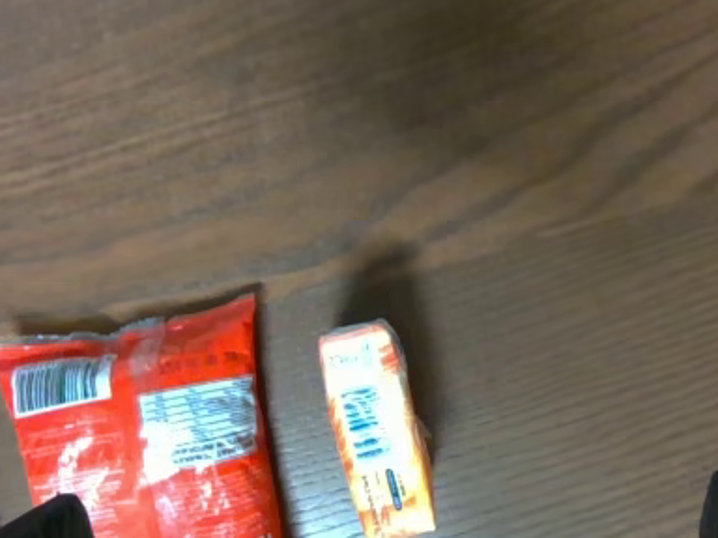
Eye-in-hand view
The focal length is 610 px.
> Smaller in real life: the white barcode label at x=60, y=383 or the packet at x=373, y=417?
the white barcode label
> The packet doesn't move. Which way, right or left, does the white barcode label need to travel in the image to reach it?
right
